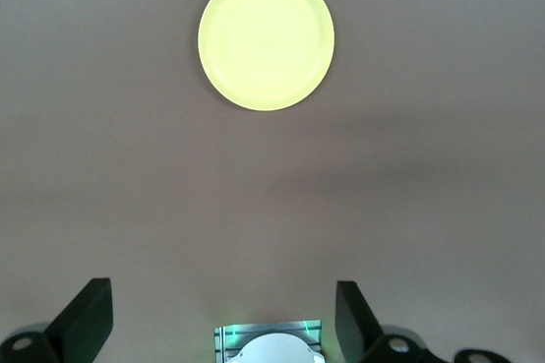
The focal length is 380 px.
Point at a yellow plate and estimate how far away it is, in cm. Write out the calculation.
Location: (267, 38)
Opposite edges: (198, 39), (333, 39)
Apparent span = 333 - 198 = 135 px
True span ≈ 18.5 cm
Distance = focal length * true span / apparent span = 380 * 18.5 / 135 = 52.1 cm
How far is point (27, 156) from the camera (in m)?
0.549
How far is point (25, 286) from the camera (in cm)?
60.8
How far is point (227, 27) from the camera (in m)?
0.514
